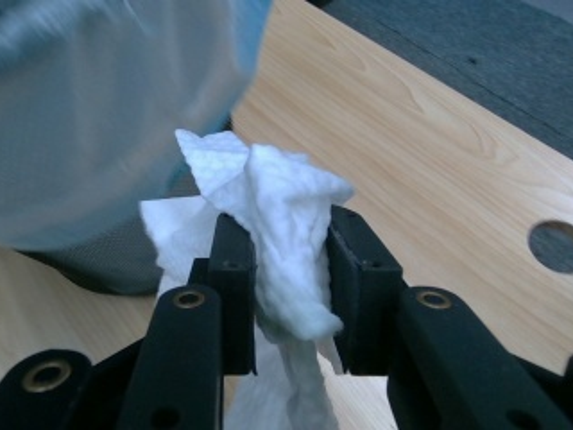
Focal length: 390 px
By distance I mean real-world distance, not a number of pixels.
How far do you reckon the spot at (514, 387) is from the spot at (496, 142)? Answer: 40.6 cm
whether the spot at (496, 142) is farther from the viewer than the spot at (133, 189) Answer: Yes
Please tell me the depth of the spot at (554, 51) as seen from the camera. Answer: 128.8 cm
Give me the difference in range between the spot at (509, 51) and the spot at (366, 190), the first being farther. Answer: 91.1 cm
the spot at (514, 387) vs the spot at (444, 77), which is further away Answer: The spot at (444, 77)
